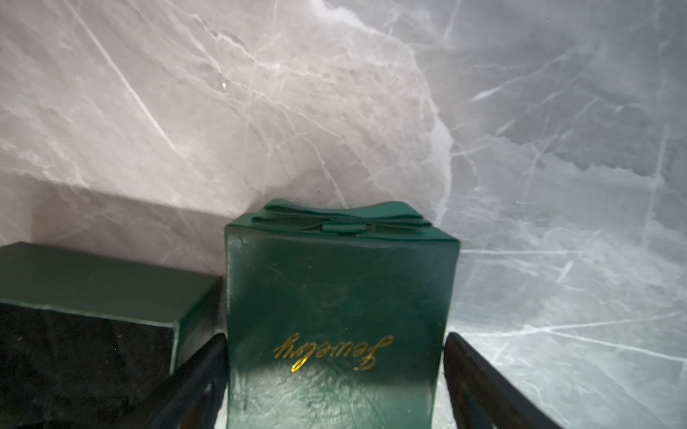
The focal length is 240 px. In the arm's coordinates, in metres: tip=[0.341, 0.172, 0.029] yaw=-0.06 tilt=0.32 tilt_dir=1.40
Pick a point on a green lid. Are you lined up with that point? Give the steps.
Green lid: pixel (339, 297)
Going straight down, the gripper lands at: (337, 346)
Offset right in the image ≈ 0.001 m
Offset up in the image ≈ 0.021 m
Image right, in the arm's axes = (cos(yaw), sin(yaw)) = (cos(-0.06), sin(-0.06)) = (0.998, -0.060)
Image up, in the arm's axes = (-sin(yaw), cos(yaw)) = (0.060, 0.998)
Move = offset right · image right + offset up · image up = 0.001 · (0.998, -0.060) + 0.021 · (0.060, 0.998) = (0.002, 0.021) m
Goal = tip + move = (0.341, 0.172) + (0.002, 0.021) = (0.343, 0.193) m
Length of the move = √(0.002² + 0.021²) = 0.021 m
Lined up (within 0.02 m)? 0.021 ≥ 0.02, so no
